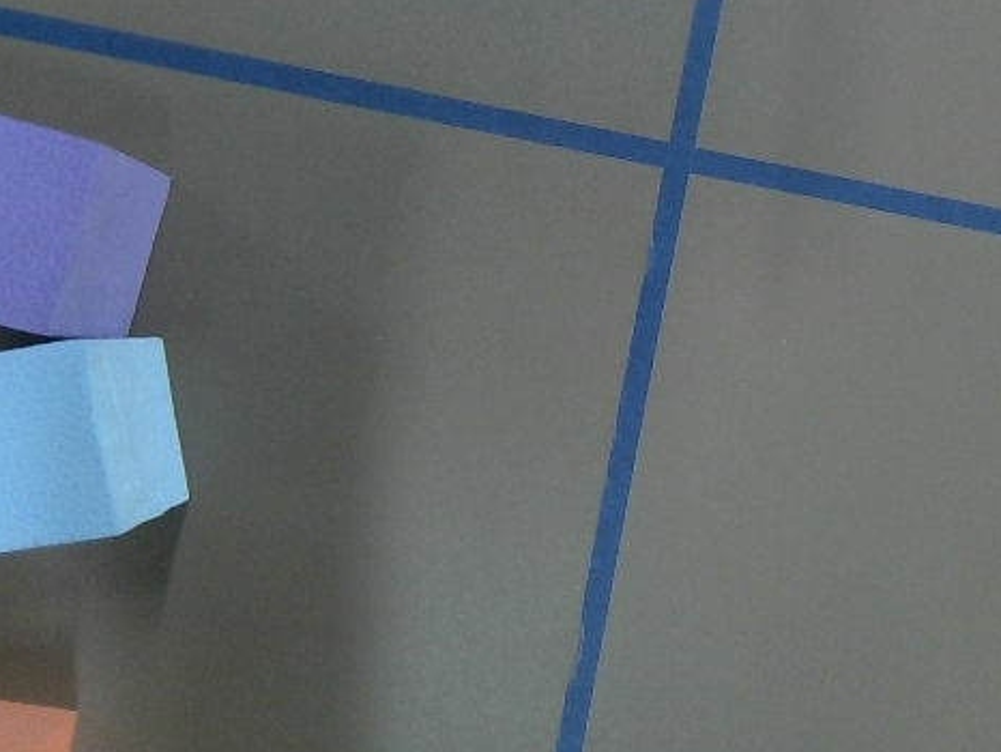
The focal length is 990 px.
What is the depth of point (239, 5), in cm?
35.8
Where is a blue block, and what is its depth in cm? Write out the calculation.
Location: (52, 450)
Endpoints: (40, 343), (69, 543)
Size in the image = sqrt((69 - 40)^2 + (543 - 343)^2) = 202 px
Actual size ≈ 6.1 cm
Depth = focal length * actual size / size in the image = 990 * 6.1 / 202 = 29.9 cm
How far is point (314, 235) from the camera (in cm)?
36.3
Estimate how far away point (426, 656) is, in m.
0.371
